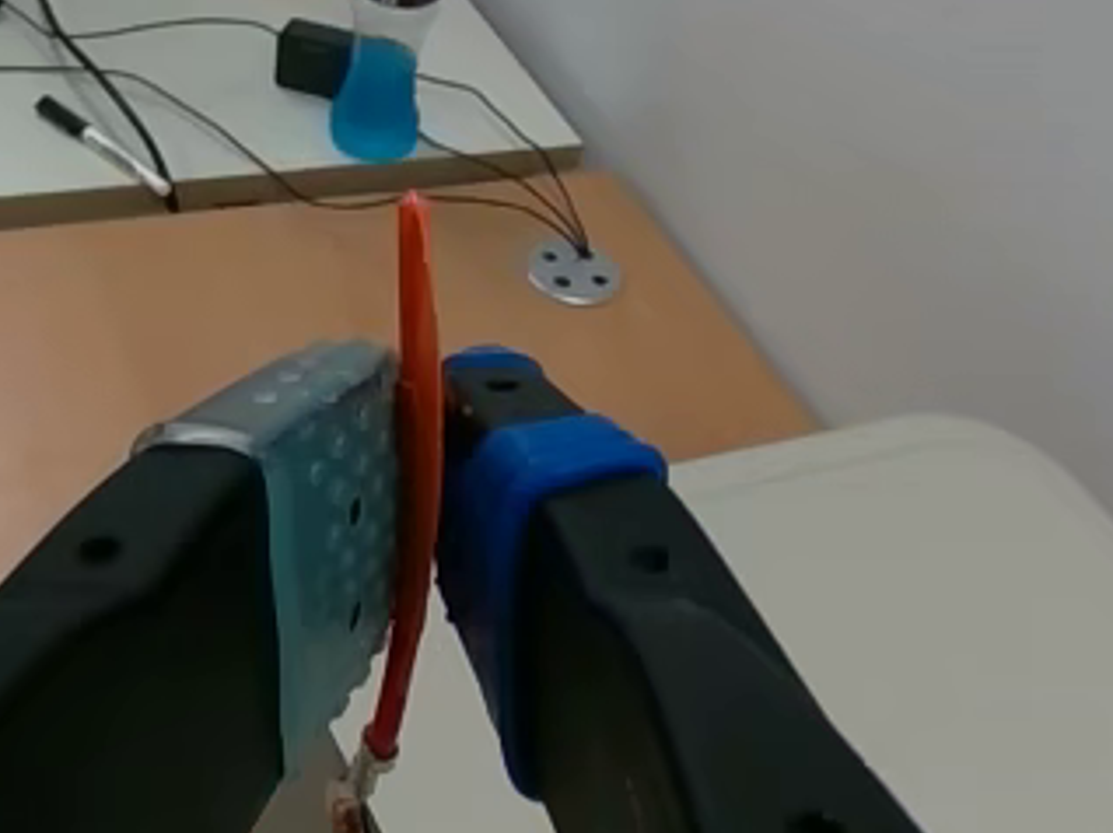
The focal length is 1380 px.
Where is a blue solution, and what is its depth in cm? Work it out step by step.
Location: (376, 110)
Opposite edges: (374, 36), (374, 159)
Apparent size = 159 - 36 = 123 px
Real size ≈ 9.3 cm
Depth = focal length · real size / apparent size = 1380 · 9.3 / 123 = 104.3 cm
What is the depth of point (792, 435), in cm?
93.7
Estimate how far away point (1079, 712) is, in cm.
51.5
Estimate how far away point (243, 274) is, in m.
0.944
